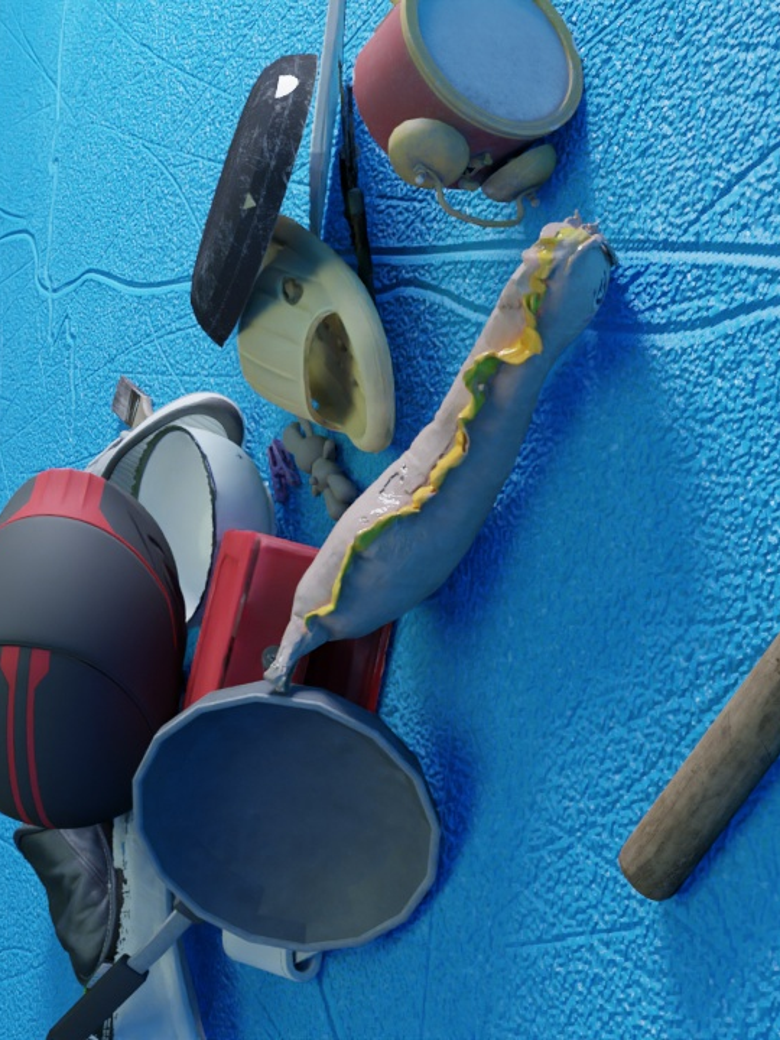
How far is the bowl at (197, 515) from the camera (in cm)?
99.6
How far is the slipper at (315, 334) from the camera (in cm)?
90.7
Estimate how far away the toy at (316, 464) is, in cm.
92.5
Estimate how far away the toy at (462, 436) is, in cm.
70.0
